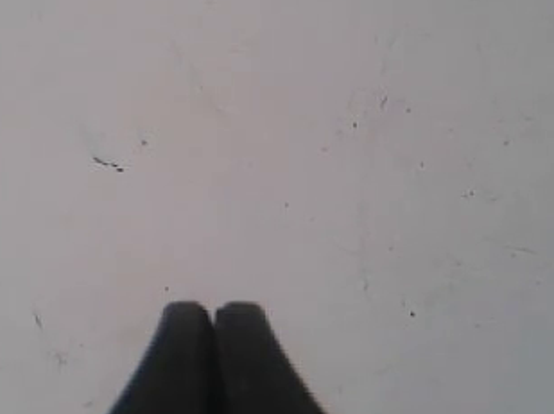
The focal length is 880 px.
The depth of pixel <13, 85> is 34 centimeters.
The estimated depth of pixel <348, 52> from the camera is 35 centimeters.
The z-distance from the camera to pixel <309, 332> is 28 centimeters.
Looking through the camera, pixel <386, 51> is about 35 centimeters away.
